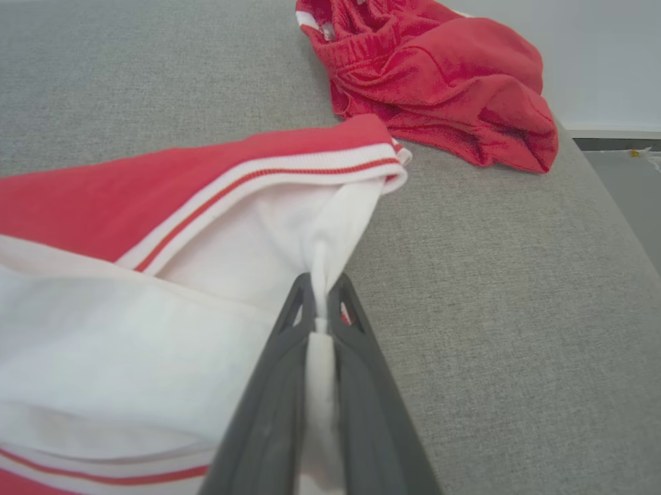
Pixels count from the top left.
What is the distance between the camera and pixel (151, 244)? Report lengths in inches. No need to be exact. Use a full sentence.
Pixel (151, 244) appears at a camera distance of 6 in.
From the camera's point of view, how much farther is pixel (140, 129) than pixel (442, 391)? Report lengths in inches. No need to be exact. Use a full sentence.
Relative to pixel (442, 391), pixel (140, 129) is further back by 2 in.
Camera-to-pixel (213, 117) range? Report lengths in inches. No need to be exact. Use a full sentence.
Looking through the camera, pixel (213, 117) is about 8 in away.
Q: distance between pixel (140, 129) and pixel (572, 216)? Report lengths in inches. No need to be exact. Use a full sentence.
The direct distance between pixel (140, 129) and pixel (572, 216) works out to 10 in.
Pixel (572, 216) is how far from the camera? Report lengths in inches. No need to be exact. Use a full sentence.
Looking through the camera, pixel (572, 216) is about 8 in away.
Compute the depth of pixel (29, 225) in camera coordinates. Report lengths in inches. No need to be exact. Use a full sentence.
The camera sees pixel (29, 225) at a depth of 6 in.
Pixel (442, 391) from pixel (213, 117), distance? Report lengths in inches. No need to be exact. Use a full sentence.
The estimated distance from pixel (213, 117) to pixel (442, 391) is 8 in.
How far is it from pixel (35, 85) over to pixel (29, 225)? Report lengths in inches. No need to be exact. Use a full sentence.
In the real scene, pixel (35, 85) and pixel (29, 225) are separated by 4 in, point to point.
